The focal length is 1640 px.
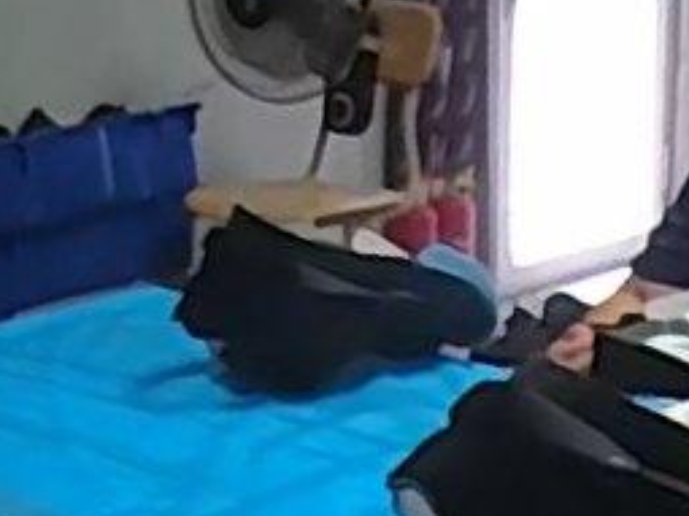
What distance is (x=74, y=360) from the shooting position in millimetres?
1452

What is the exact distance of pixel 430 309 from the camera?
52.54 inches

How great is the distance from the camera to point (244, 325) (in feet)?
4.326

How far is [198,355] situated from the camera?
4.695 feet

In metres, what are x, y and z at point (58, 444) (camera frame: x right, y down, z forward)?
(-0.218, 0.142, 1.241)

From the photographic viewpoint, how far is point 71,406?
131.7 centimetres

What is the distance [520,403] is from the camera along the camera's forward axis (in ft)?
2.939

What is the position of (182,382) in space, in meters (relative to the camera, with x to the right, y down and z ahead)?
(-0.136, 0.104, 1.369)

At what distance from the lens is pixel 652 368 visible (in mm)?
1492

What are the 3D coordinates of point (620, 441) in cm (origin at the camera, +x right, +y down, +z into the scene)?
(14.3, 9.5, 84.8)

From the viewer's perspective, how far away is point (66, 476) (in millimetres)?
1175

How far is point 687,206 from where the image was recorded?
191.6 cm
